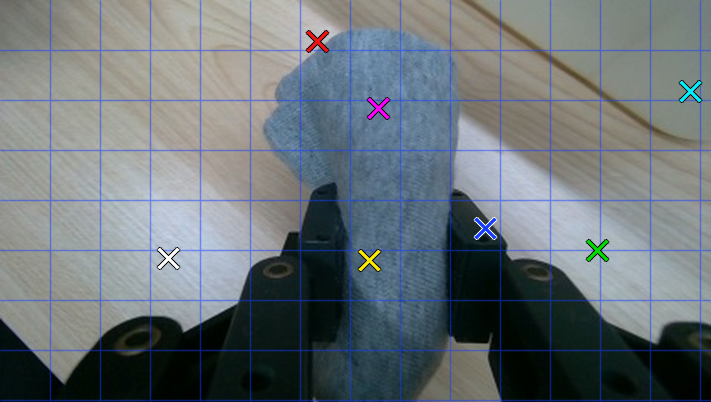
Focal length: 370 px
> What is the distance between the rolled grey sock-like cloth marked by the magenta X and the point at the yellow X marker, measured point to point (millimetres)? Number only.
33
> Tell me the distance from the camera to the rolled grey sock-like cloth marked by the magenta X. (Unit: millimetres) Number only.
79
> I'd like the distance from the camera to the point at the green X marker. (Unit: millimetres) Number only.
139
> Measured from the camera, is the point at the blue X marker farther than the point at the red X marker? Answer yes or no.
no
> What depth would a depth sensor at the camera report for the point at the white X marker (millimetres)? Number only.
145
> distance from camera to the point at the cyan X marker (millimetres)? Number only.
119
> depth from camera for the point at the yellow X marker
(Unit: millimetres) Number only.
78
